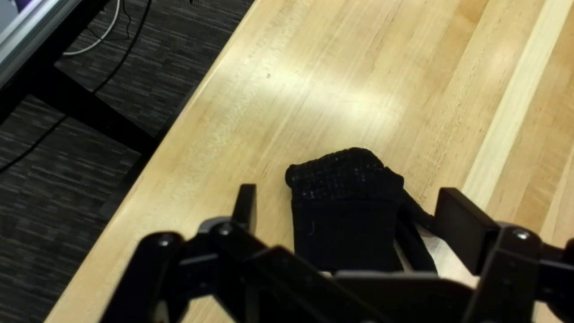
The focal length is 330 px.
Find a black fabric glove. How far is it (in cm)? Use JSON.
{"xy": [351, 198], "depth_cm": 25.4}
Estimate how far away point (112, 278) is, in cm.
27.5
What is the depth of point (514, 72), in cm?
33.0
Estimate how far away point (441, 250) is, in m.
0.292
